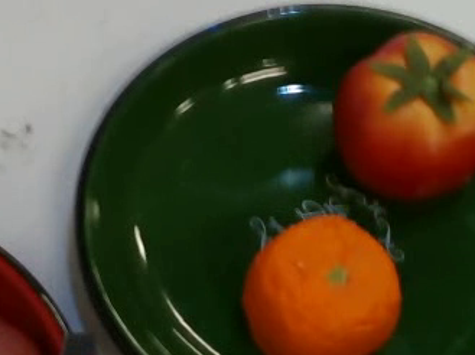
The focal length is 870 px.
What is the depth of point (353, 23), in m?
0.432
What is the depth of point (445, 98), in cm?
36.9
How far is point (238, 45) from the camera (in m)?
0.435
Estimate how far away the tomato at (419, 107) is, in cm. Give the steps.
Actual size ≈ 7.3 cm
Opposite edges: (419, 32), (419, 198)
Apparent size = 198 - 32 = 166 px
Distance = focal length × actual size / apparent size = 870 × 7.3 / 166 = 38.3 cm
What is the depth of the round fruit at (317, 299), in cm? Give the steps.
Actual size ≈ 6.5 cm
Opposite edges: (256, 342), (386, 251)
Apparent size = √((386 - 256)² + (342 - 251)²) = 159 px
Distance = focal length × actual size / apparent size = 870 × 6.5 / 159 = 35.6 cm
